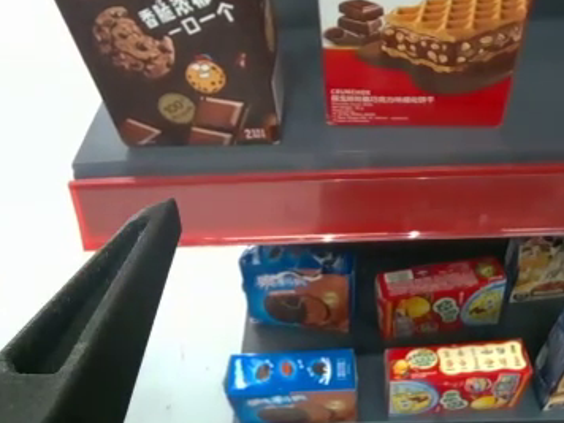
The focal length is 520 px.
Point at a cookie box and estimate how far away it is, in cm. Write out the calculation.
Position in the image: (445, 377)
Edge pixels: (388, 382), (530, 373)
Size in pixels = √((530 - 388)² + (382 - 373)²) = 142 px
Real size ≈ 14.3 cm
Depth = focal length · real size / size in pixels = 520 · 14.3 / 142 = 52.4 cm
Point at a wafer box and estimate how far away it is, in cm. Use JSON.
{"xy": [422, 16], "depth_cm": 22.2}
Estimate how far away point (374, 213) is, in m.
0.264
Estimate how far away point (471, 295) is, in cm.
56.0
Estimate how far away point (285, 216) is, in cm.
26.3
